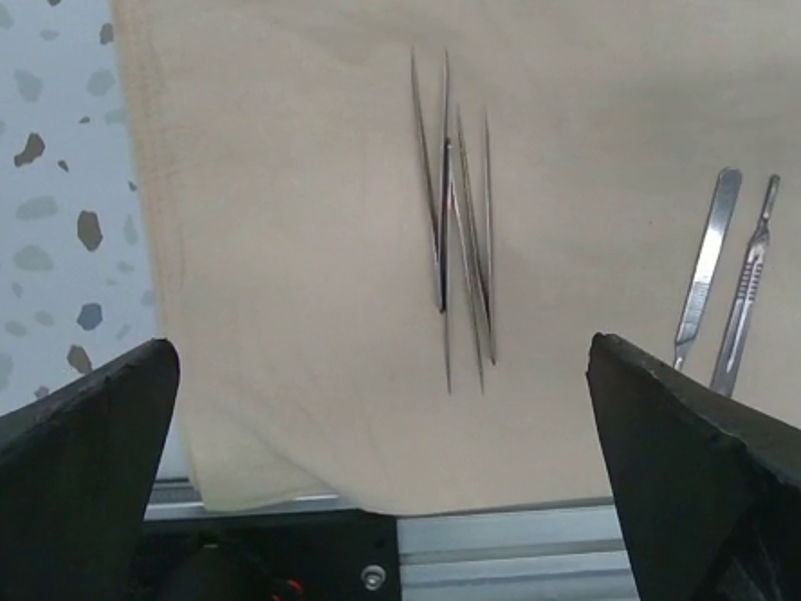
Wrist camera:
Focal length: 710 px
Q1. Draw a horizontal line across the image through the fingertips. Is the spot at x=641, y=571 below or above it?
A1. Below

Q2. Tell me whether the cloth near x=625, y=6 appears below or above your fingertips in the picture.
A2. Above

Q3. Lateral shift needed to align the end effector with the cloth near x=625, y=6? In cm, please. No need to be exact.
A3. 11cm to the right

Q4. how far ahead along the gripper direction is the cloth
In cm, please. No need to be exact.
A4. About 22cm

